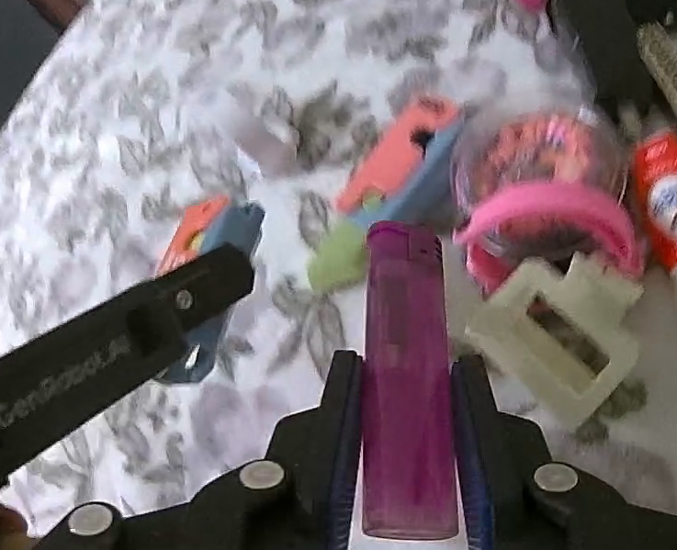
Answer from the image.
How far is pixel (624,241) from where the picture was taken in inches? 6.8
How far is pixel (502,112) from where the picture was taken in inches? 9.8
How far is pixel (4,26) from where the picture was taken in inches? 48.1
How far is pixel (441,214) from where the picture was taken in inches? 9.7
How far is pixel (514,476) from where the picture was taken in inches? 3.2
How far is pixel (497,419) from where the picture was taken in inches? 3.7
From the camera, how far is pixel (262,398) in inches? 10.2
In the actual world, pixel (497,419) is how far from pixel (624,241) in inches? 4.3
